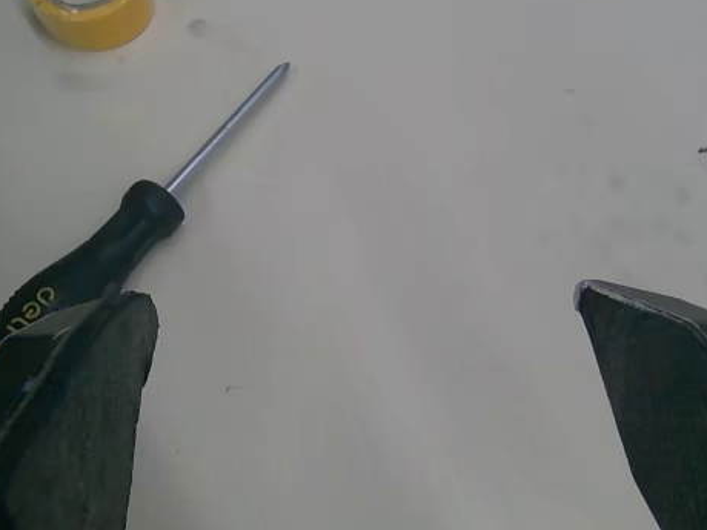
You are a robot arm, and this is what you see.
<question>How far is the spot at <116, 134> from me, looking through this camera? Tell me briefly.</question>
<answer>Depth: 21.4 cm.</answer>
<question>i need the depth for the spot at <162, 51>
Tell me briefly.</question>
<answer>Roughly 22.7 cm.</answer>
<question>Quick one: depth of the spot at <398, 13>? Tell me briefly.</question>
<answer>Roughly 24.3 cm from the viewpoint.</answer>
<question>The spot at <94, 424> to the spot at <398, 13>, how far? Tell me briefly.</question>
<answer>Around 21.6 cm.</answer>
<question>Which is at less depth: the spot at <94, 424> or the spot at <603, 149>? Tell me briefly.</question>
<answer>Closer: the spot at <94, 424></answer>
